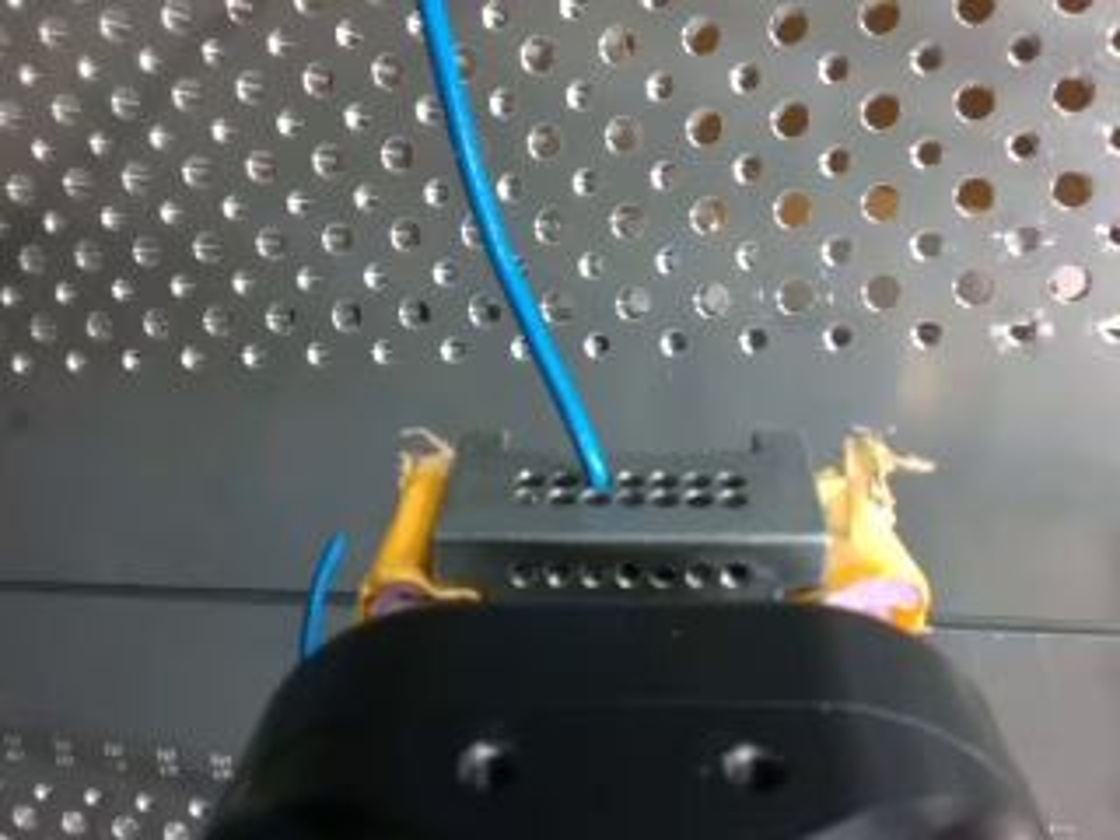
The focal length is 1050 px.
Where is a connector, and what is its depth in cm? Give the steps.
Position in the image: (617, 544)
Opposite edges: (442, 518), (820, 518)
Size in pixels = 820 - 442 = 378 px
True size ≈ 4.1 cm
Distance = focal length · true size / size in pixels = 1050 · 4.1 / 378 = 11.4 cm
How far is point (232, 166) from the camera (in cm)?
28.1
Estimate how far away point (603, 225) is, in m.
0.26
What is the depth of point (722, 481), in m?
0.12
